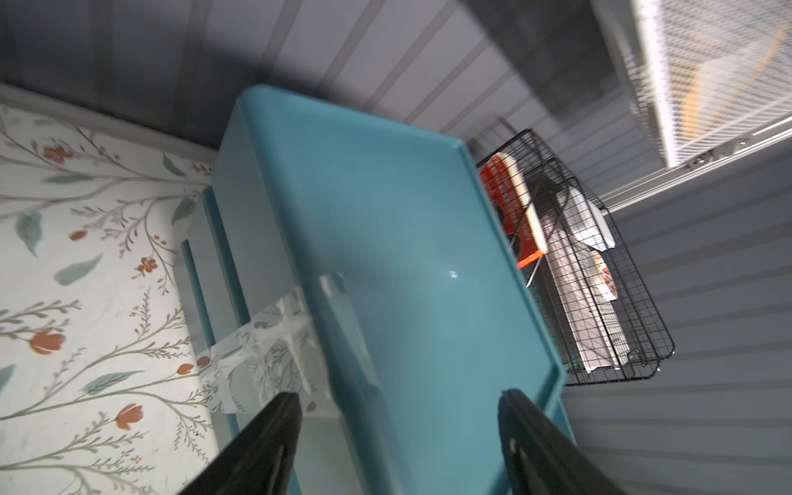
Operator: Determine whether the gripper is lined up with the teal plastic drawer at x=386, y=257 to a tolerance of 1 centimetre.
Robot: no
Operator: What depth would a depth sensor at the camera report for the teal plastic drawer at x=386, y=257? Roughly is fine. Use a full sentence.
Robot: The z-distance from the camera to the teal plastic drawer at x=386, y=257 is 13 centimetres.
